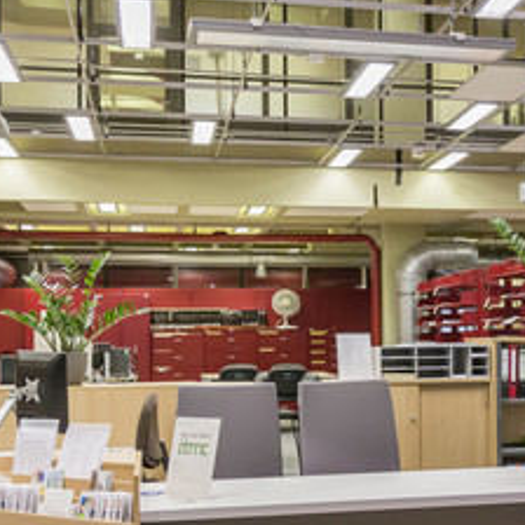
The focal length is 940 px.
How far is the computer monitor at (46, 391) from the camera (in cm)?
411.3
